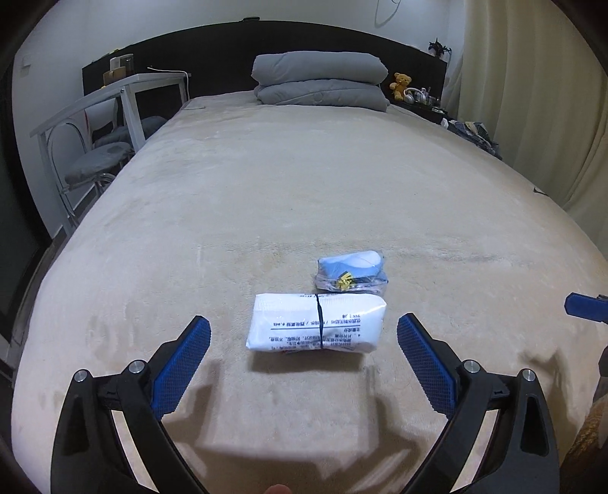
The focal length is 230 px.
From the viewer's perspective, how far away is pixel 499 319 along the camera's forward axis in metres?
0.17

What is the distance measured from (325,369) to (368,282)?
6.4 centimetres

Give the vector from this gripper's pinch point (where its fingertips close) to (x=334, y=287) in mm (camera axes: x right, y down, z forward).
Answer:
(18, -14, 13)

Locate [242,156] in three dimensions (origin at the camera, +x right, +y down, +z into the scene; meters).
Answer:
(-0.110, -0.171, 0.378)

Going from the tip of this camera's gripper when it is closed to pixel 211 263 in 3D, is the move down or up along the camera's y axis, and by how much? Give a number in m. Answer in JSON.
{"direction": "up", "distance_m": 0.026}

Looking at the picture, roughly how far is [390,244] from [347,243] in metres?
0.05

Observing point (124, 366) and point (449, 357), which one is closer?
point (449, 357)

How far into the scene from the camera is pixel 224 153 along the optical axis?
391mm

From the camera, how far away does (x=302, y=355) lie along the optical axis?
5.76 inches

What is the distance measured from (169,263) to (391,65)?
82.50 inches

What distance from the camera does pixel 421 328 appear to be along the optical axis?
0.09 metres

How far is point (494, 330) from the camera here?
0.16m

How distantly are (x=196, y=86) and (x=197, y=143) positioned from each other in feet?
4.11

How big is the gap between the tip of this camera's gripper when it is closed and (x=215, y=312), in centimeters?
7.2

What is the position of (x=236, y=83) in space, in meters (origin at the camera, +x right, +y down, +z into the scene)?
(-0.474, -1.171, 1.247)

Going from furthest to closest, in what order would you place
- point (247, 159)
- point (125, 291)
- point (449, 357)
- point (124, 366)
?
point (247, 159) > point (125, 291) > point (124, 366) > point (449, 357)

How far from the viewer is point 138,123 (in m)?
0.58

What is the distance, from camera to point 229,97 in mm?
1114

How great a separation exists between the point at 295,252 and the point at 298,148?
0.956ft

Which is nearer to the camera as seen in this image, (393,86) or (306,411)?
(306,411)

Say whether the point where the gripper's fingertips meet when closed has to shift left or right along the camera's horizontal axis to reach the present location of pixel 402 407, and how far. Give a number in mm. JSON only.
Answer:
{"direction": "right", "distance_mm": 64}

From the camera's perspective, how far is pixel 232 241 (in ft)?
0.69

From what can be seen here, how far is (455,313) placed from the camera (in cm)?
17.4

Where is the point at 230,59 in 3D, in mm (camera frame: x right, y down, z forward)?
(-500, -1306, 1114)

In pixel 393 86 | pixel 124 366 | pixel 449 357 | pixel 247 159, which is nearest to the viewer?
pixel 449 357

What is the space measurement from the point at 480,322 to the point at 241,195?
0.965 ft
